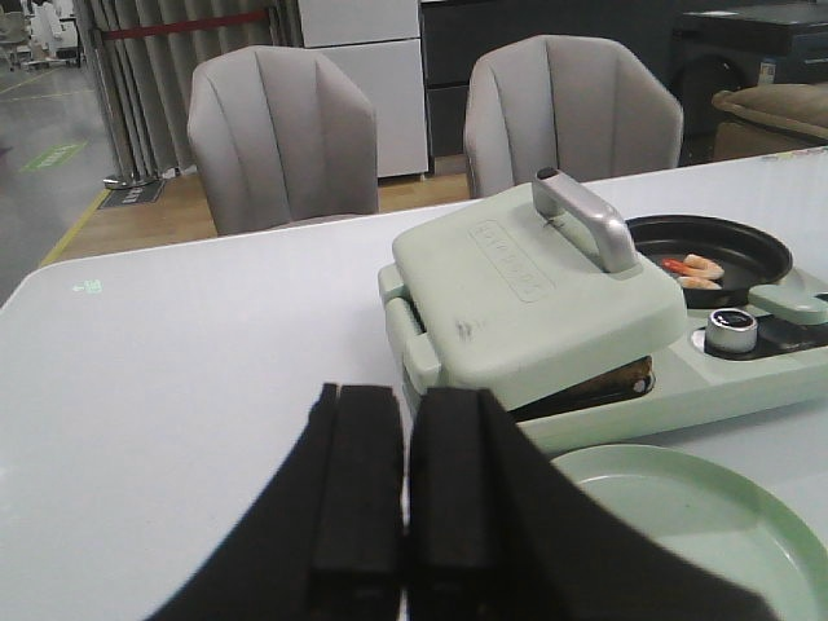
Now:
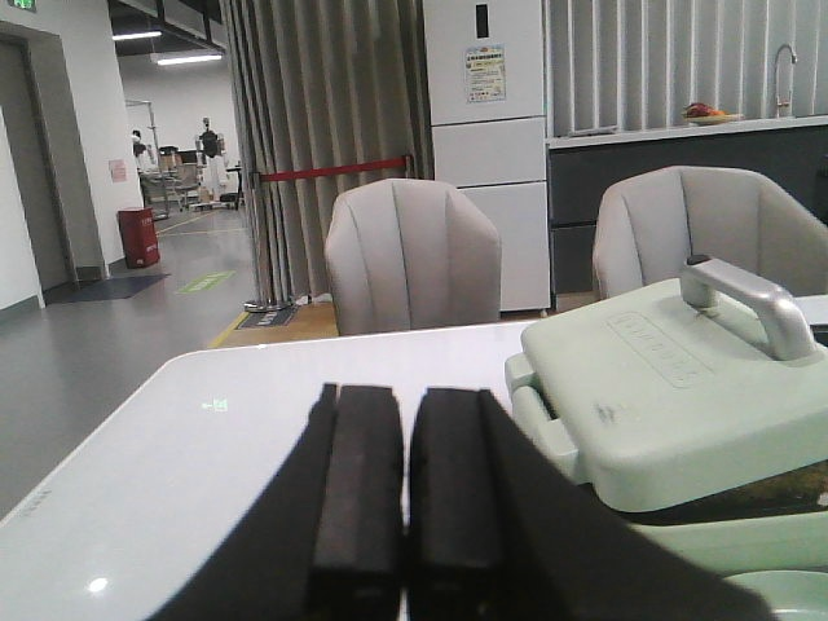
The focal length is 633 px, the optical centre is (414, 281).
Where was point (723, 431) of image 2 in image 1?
[558, 343]
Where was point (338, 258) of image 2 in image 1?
[203, 139]
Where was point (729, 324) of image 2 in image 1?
[570, 234]
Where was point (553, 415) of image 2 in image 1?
[421, 328]
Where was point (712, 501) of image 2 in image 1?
[549, 399]
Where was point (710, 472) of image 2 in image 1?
[547, 378]
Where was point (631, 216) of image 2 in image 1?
[500, 90]
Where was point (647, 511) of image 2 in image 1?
hidden
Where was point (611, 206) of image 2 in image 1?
[481, 80]
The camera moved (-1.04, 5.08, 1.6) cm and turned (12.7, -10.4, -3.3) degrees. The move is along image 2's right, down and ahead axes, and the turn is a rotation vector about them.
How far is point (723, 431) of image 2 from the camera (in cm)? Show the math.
Same point in image 1: (558, 343)
Lens distortion: small
Corrected for the turn = (558, 343) rotated by (-12.7, 10.4, 3.3) degrees = (688, 512)
Parallax in y = 512 - 431 = 81 px
Pixels from centre = 512 - 281 = 231 px
Depth = (focal length * move down - pixels from centre * move ahead) / parallax = (633 * 5.08 - 231 * 1.6) / 81 = (3215.64 - 369.6) / 81 = 2846.04 / 81 = 35.1 cm
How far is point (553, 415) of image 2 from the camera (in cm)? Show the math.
Same point in image 1: (421, 328)
Lens distortion: small
Corrected for the turn = (421, 328) rotated by (-12.7, 10.4, 3.3) degrees = (534, 480)
Parallax in y = 480 - 415 = 65 px
Pixels from centre = 480 - 281 = 199 px
Depth = (focal length * move down - pixels from centre * move ahead) / parallax = (633 * 5.08 - 199 * 1.6) / 65 = (3215.64 - 318.4) / 65 = 2897.24 / 65 = 44.6 cm
